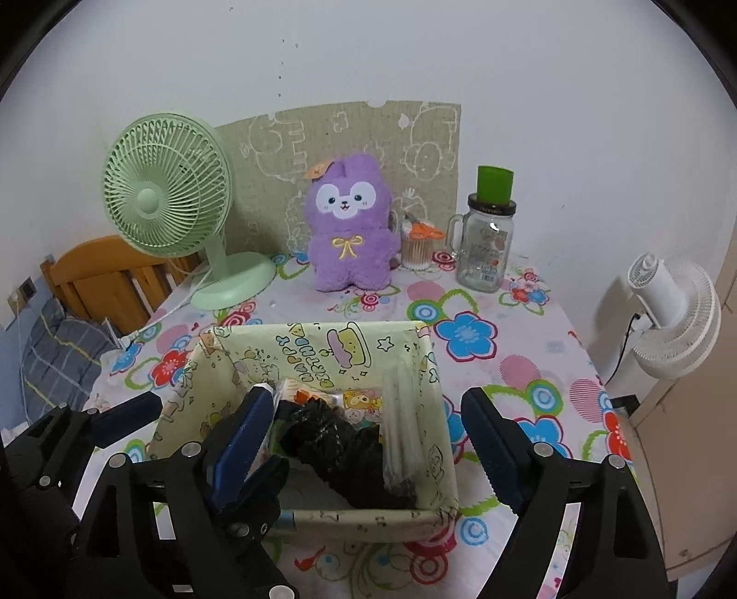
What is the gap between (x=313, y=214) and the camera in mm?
411

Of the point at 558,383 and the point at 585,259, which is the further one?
the point at 585,259

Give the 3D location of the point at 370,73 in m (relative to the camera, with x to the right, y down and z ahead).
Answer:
(0.007, -0.388, 0.333)

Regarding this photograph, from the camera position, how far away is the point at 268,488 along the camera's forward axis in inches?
3.53

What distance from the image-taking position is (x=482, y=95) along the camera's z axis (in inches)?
13.16

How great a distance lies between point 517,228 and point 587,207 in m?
0.176

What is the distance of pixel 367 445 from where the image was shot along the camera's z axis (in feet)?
0.606

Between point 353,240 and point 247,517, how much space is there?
36.9 centimetres

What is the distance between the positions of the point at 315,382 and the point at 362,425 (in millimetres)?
64

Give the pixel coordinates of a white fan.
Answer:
[673, 314]

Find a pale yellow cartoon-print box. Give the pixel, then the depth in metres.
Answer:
(323, 343), 0.232 metres

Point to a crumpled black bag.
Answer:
[336, 438]

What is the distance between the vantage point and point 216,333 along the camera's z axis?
0.747ft

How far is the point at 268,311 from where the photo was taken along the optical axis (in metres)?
0.408

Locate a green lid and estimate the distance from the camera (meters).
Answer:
(495, 185), 0.321 meters

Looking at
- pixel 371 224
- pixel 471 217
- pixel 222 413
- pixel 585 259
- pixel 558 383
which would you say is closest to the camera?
pixel 222 413

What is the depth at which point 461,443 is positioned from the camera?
0.233m

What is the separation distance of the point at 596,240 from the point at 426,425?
1.974 ft

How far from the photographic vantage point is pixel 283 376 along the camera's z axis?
9.95 inches

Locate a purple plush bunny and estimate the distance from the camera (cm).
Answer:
(350,231), 39.2 cm

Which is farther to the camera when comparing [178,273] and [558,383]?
[178,273]

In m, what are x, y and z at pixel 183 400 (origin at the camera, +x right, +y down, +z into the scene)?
(-0.140, 0.065, 0.177)

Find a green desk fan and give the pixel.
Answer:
(171, 208)
